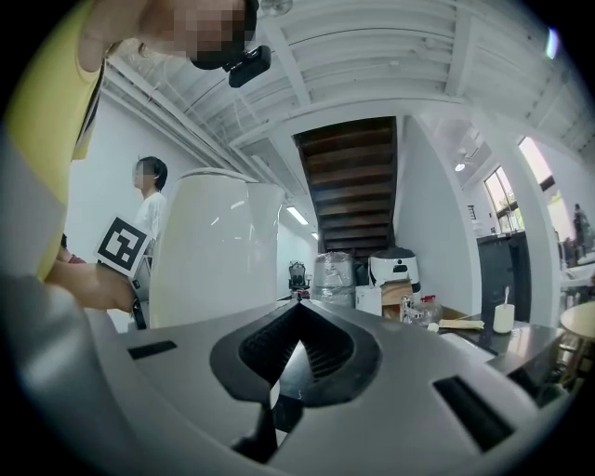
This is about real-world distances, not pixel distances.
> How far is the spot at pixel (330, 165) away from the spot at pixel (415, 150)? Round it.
4 ft.
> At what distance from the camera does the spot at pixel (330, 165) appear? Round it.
6 ft.
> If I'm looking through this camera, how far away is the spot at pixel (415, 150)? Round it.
4 ft.
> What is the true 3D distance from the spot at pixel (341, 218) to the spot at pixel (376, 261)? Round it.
4 ft.
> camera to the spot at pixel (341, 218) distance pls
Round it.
8 ft.
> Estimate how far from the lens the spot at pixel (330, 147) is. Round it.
6 ft.
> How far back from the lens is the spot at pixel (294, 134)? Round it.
5 ft.
